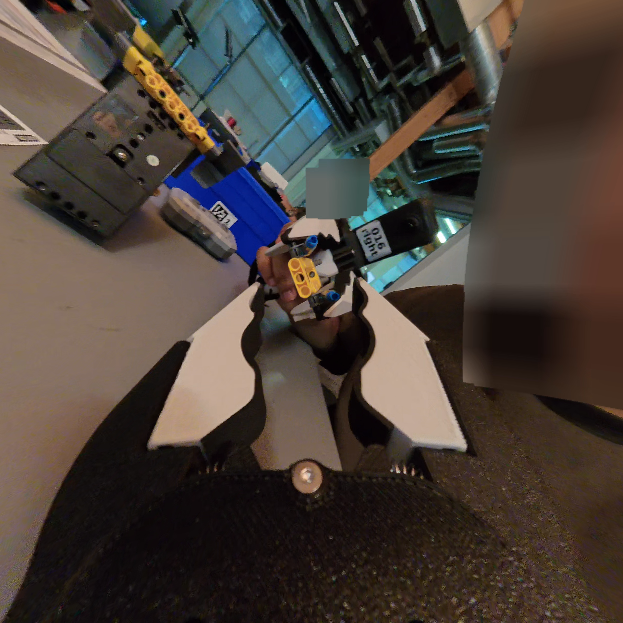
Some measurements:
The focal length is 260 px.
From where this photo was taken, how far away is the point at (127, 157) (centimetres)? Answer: 19.2 centimetres
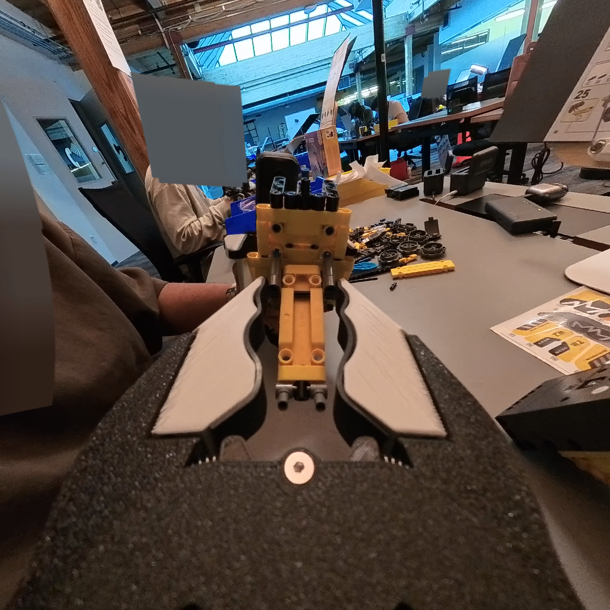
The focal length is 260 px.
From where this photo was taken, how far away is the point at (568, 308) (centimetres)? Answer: 27.1 centimetres
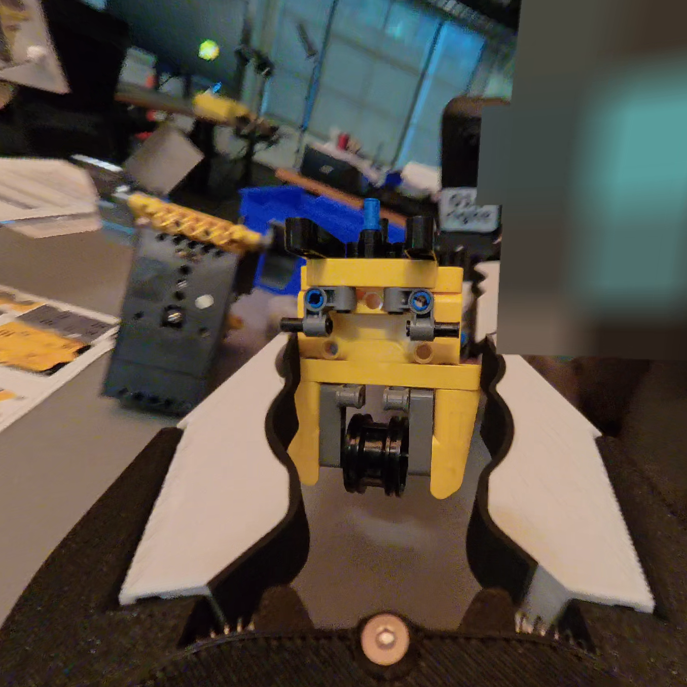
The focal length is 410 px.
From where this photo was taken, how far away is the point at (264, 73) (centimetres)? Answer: 416.8 centimetres
